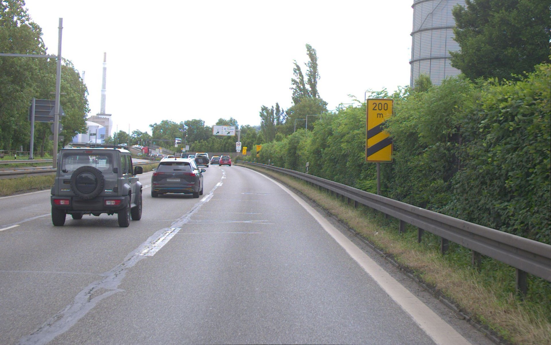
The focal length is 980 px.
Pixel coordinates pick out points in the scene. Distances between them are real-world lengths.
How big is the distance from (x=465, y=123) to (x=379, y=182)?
8.75 metres

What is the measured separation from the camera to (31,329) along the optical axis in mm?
8713

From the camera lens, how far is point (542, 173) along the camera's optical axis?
38.9ft

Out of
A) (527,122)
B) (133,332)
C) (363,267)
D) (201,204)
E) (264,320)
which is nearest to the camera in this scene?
(133,332)

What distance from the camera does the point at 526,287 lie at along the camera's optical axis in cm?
967

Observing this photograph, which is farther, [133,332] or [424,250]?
[424,250]

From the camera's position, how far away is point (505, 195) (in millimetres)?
13497

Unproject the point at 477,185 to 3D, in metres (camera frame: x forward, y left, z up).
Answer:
(15.08, -3.13, -0.25)

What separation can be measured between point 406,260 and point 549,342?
634cm

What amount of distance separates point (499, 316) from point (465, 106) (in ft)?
27.4

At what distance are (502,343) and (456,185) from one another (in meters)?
7.97

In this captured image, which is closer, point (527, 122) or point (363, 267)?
point (527, 122)

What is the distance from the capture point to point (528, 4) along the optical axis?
1114 inches

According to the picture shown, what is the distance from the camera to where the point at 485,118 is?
14854mm

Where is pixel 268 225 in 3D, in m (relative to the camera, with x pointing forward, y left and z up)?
(22.04, 0.12, -1.27)

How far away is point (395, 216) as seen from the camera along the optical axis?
19655mm

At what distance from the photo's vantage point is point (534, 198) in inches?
482

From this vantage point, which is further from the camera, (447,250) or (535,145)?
(447,250)

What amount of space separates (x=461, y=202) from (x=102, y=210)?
293 inches

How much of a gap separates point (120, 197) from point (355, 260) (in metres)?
6.57

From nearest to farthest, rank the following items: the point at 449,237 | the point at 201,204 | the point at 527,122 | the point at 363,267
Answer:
1. the point at 527,122
2. the point at 449,237
3. the point at 363,267
4. the point at 201,204

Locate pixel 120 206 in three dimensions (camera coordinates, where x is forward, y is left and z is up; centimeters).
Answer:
(1987, 308, -76)

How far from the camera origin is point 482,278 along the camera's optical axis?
11207 millimetres
